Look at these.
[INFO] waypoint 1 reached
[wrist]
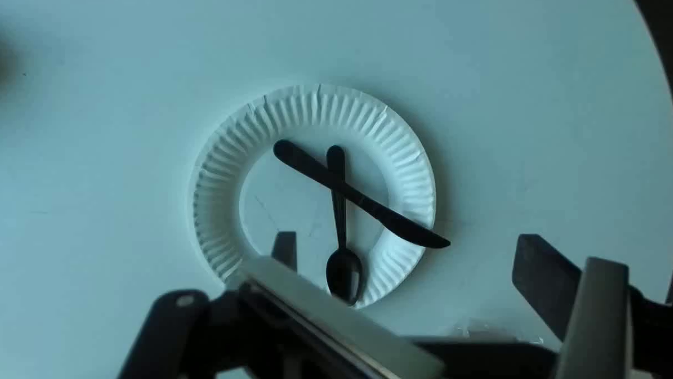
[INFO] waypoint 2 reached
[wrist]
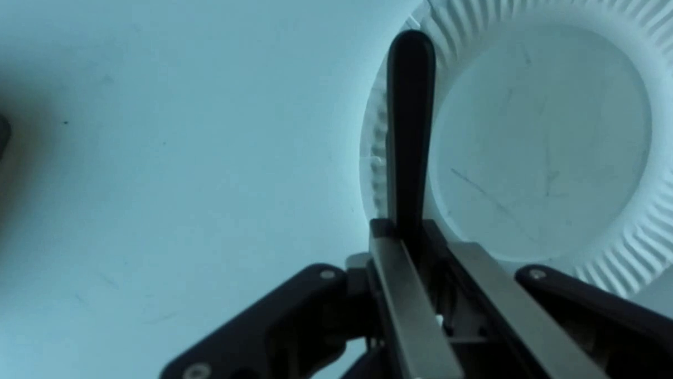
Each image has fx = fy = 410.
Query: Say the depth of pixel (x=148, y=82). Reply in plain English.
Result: I'd estimate 20.2 centimeters.
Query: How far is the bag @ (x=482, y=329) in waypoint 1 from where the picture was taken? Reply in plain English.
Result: 45.6 centimeters from the camera.
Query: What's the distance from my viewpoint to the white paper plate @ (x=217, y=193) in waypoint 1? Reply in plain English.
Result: Maybe 35.8 centimeters.
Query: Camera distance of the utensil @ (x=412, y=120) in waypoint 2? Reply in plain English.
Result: That's 13.0 centimeters.
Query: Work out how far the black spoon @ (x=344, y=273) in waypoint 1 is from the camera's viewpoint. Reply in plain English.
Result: About 39.7 centimeters.
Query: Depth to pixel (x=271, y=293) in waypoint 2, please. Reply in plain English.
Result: About 10.9 centimeters.
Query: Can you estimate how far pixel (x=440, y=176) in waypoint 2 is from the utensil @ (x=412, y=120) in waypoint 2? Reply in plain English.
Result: It comes to 11.3 centimeters.
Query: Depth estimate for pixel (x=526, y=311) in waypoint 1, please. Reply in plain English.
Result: Roughly 45.4 centimeters.
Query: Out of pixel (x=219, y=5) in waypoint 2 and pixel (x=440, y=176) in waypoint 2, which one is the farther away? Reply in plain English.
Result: Pixel (x=440, y=176) in waypoint 2 is further away.
